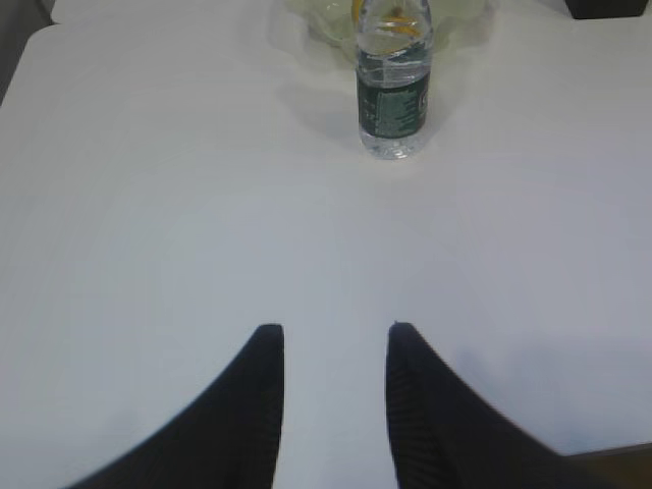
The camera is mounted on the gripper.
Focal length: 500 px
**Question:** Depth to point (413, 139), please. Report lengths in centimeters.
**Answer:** 43.6 centimeters

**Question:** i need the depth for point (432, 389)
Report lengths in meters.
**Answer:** 0.087 meters

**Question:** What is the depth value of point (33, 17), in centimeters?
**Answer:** 66.9 centimeters

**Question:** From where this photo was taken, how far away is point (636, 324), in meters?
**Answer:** 0.341 meters

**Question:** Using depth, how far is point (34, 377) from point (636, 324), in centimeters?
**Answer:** 41.9 centimeters

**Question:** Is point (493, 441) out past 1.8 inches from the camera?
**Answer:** yes

